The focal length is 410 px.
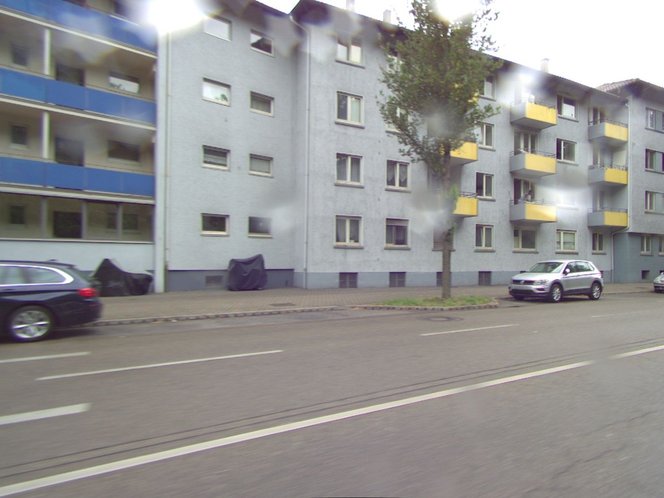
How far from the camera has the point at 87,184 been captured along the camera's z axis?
14.7 m

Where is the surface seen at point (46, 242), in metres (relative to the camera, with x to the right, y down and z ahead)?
(-9.27, -0.19, 13.99)

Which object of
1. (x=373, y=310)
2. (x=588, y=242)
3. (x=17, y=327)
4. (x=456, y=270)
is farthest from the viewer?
(x=588, y=242)

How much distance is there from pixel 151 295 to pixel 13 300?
6431 mm

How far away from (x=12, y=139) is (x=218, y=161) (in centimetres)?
672

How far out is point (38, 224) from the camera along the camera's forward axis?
14.0m

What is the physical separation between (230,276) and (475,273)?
13033mm

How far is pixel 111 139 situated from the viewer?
653 inches

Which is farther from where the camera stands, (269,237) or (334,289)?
(269,237)

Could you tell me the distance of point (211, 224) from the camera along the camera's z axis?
62.8 ft

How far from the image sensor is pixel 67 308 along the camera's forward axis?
811cm

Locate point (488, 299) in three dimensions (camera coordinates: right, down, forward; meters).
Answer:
(5.42, 1.67, 13.79)

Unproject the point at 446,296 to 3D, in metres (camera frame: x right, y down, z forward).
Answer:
(3.91, 1.54, 13.64)

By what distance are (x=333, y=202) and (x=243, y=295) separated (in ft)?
20.3

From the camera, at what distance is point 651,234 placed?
87.9ft

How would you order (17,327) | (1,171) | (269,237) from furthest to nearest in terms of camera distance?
(269,237), (1,171), (17,327)

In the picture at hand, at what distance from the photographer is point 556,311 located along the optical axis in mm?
11115

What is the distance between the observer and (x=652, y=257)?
2679 centimetres

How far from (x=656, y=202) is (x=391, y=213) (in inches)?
819

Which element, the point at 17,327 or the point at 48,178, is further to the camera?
the point at 48,178

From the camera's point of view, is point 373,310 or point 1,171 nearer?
point 373,310

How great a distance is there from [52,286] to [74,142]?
1037cm

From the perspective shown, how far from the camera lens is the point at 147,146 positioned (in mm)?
16856
